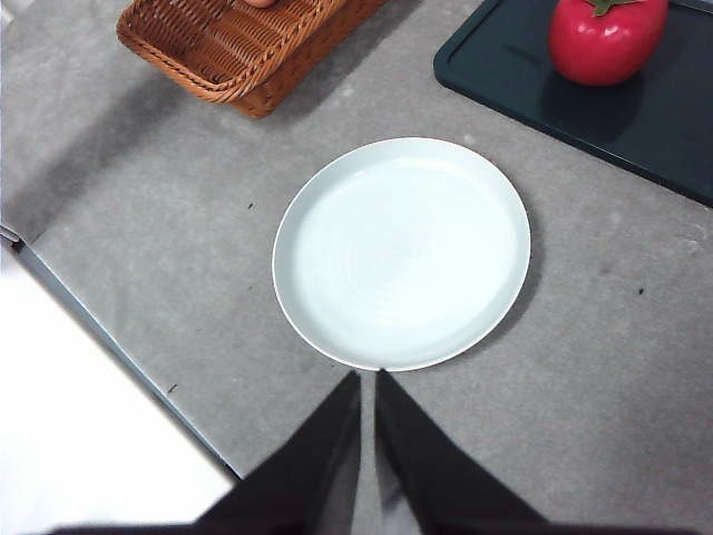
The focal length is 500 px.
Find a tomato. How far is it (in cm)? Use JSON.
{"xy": [607, 38], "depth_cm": 34.0}
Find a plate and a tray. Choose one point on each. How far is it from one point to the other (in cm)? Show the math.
Plate: at (401, 251), depth: about 37.2 cm
Tray: at (668, 124), depth: about 36.2 cm
Offset across the image: about 21.2 cm
Depth offset = 37.2 - 36.2 = 1.0 cm
Straight-line distance = sqrt(offset across the image^2 + depth offset^2) = sqrt(21.2^2 + 1.0^2) = 21.2 cm
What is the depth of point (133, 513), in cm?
34.2
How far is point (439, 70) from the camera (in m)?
0.43
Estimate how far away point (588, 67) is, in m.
0.36
